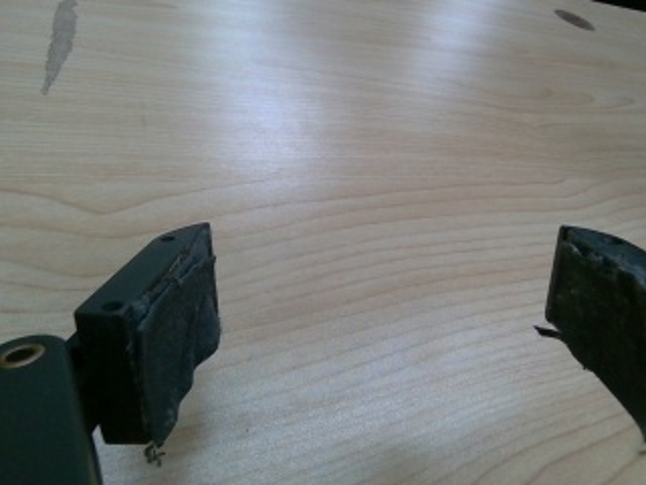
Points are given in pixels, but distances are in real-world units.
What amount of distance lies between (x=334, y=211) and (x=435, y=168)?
0.065 metres

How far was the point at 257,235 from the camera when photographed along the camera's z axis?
14.9 cm

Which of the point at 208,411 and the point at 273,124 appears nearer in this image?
the point at 208,411

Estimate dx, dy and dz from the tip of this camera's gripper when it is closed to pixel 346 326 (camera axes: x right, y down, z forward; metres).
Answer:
(-0.007, 0.018, 0.021)

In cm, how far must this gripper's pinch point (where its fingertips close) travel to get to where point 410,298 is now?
4.0

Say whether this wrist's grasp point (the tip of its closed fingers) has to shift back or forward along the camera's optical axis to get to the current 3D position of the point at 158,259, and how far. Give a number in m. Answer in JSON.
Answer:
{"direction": "back", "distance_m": 0.035}

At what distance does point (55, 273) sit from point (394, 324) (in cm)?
9.9

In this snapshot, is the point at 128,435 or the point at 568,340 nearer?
the point at 128,435

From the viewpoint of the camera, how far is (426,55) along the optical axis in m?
0.291

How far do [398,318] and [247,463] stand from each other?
6.3cm

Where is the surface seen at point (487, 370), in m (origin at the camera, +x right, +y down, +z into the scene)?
(0.052, 0.040, 0.135)

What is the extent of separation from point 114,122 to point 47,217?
2.05 inches

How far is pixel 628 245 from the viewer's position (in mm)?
81

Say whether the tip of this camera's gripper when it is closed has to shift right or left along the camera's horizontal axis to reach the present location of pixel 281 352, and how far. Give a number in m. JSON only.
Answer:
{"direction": "left", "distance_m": 0.025}

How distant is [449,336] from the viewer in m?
0.141

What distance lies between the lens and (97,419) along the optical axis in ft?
0.223

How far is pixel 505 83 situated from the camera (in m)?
0.293

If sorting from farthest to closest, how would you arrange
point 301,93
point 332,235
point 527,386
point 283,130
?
point 301,93 > point 283,130 > point 332,235 > point 527,386

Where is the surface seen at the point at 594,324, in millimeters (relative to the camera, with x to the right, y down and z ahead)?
(52, 16, 81)

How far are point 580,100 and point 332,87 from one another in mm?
202

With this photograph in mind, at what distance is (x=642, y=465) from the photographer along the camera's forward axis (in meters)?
0.126

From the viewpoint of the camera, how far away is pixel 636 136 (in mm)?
294

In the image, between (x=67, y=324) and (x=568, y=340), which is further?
(x=67, y=324)

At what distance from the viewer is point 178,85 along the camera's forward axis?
0.195m

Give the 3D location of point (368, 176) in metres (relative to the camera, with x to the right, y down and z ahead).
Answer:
(0.020, -0.028, 0.186)

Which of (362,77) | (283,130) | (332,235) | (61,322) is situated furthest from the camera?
(362,77)

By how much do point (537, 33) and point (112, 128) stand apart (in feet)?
1.280
